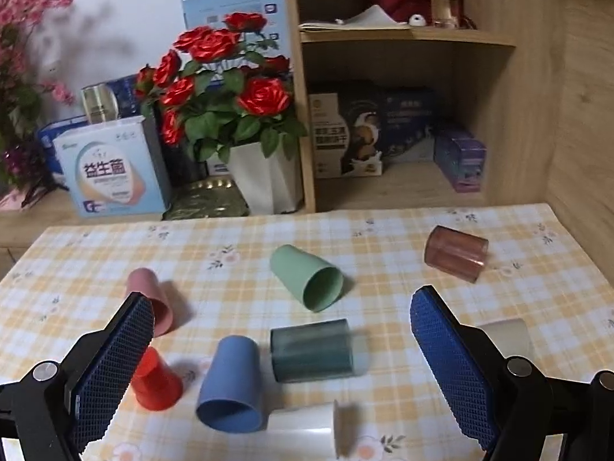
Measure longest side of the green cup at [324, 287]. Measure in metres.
0.117 meters.
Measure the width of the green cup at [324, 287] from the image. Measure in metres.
roughly 0.064 meters
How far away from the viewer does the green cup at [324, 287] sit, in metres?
Around 0.514 meters.
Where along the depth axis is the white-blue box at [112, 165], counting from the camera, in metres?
The white-blue box at [112, 165] sits about 0.796 meters away.
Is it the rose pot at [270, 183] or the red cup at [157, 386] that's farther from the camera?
The rose pot is the farther one.
